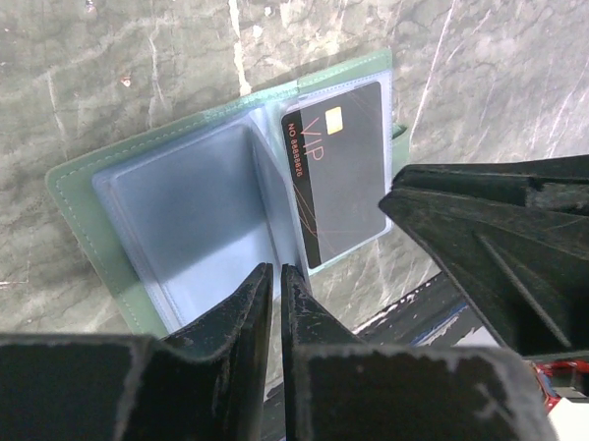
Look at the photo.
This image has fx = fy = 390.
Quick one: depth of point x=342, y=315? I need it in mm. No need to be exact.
Around 259 mm.
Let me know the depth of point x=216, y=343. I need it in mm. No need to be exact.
Around 77 mm.
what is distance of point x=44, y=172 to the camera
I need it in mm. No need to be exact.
Around 123 mm.
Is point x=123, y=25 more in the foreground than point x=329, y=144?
Yes.
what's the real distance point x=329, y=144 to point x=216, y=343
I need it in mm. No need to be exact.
Around 120 mm.
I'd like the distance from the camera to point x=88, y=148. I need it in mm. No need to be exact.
Around 128 mm.
